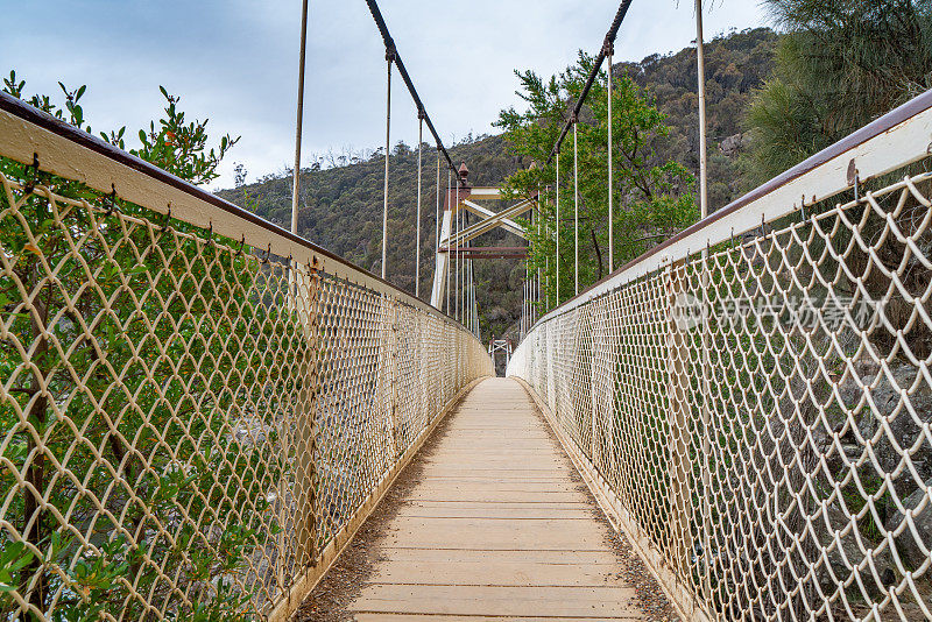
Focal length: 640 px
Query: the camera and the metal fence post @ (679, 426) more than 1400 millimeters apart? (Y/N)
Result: Y.
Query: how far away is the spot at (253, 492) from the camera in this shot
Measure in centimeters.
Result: 202.6 centimeters.
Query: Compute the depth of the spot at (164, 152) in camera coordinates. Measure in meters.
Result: 2.072 meters.
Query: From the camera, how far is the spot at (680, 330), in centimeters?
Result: 220.8 centimeters.
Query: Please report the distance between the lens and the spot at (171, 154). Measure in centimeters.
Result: 207.7 centimeters.
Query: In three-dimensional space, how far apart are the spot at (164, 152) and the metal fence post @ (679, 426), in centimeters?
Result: 196.8 centimeters.
